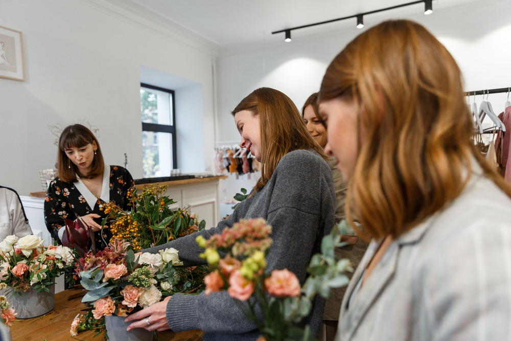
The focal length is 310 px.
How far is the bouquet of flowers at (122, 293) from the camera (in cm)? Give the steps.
Opposite edges: (76, 264), (182, 264)
Actual size ≈ 29.5 cm
Size in pixels = 182 - 76 = 106 px
Depth = focal length × actual size / size in pixels = 310 × 29.5 / 106 = 86.3 cm
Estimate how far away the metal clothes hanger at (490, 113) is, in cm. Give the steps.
Opposite edges: (483, 100), (504, 131)
Actual size ≈ 34.1 cm
Size in pixels = √((504 - 483)² + (131 - 100)²) = 37 px
Depth = focal length × actual size / size in pixels = 310 × 34.1 / 37 = 285.7 cm
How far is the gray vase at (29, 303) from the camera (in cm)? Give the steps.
Opposite edges: (5, 294), (54, 291)
Actual size ≈ 17.5 cm
Size in pixels = √((54 - 5)² + (294 - 291)²) = 49 px
Depth = focal length × actual size / size in pixels = 310 × 17.5 / 49 = 110.7 cm
